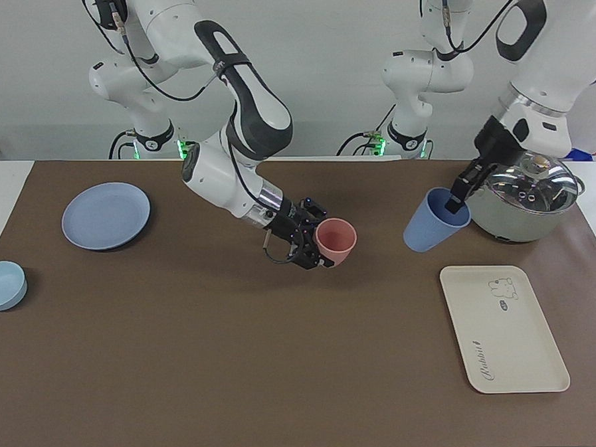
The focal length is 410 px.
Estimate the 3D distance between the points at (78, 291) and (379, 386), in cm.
72.7
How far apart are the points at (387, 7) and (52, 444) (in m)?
1.650
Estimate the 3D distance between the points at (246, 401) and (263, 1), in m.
1.343
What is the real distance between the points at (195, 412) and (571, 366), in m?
0.814
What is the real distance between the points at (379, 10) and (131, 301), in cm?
132.6
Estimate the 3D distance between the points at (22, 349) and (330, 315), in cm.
68.7
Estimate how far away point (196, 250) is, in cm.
105.2
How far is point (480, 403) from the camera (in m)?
0.841
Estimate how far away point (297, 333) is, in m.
0.926
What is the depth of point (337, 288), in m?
0.994
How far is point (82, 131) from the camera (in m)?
1.863
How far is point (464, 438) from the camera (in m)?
0.799
